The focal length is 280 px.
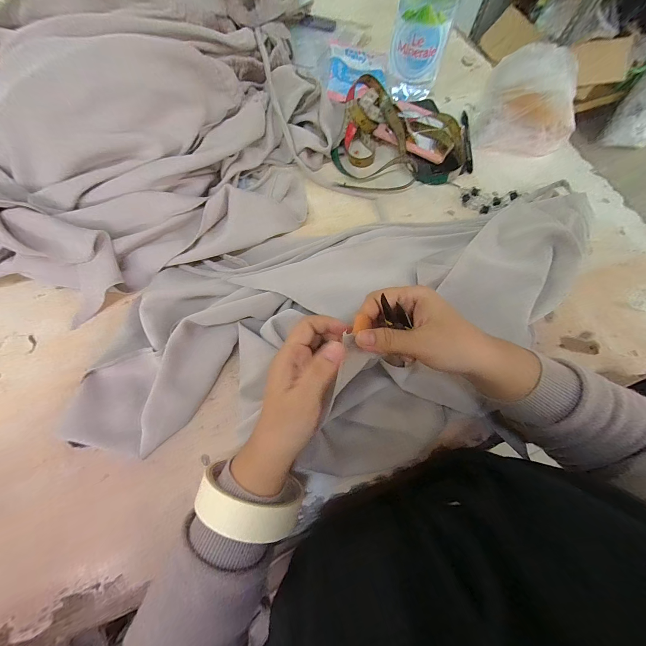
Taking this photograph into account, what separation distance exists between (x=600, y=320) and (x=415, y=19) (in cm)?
47.3

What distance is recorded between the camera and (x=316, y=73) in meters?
0.50

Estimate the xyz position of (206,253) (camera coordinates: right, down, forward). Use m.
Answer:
(-0.152, -0.091, 0.362)

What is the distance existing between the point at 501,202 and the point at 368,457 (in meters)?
0.39

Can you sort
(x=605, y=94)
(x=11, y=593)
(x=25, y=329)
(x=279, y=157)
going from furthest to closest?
1. (x=605, y=94)
2. (x=279, y=157)
3. (x=25, y=329)
4. (x=11, y=593)

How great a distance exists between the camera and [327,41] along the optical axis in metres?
0.52

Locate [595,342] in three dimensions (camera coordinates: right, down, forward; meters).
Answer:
(0.329, 0.024, 0.334)

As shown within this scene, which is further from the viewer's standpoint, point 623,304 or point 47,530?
point 623,304

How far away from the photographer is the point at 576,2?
3.210ft

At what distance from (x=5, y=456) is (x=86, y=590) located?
0.533ft

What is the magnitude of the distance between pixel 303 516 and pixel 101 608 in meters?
0.19

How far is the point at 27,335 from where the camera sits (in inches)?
13.43

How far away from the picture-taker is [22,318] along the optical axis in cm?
34.8

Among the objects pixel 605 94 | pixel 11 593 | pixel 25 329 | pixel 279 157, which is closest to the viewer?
pixel 11 593

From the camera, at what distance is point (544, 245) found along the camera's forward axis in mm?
331

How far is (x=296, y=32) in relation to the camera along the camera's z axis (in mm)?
533

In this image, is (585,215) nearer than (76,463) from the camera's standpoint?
No

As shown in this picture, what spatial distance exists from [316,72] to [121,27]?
296 millimetres

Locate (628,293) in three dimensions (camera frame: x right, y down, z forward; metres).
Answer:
(0.390, -0.038, 0.353)

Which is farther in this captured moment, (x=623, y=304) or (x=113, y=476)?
(x=623, y=304)

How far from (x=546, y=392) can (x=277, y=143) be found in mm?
465

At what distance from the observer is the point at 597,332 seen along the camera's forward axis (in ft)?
1.10

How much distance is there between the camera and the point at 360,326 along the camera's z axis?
223 mm
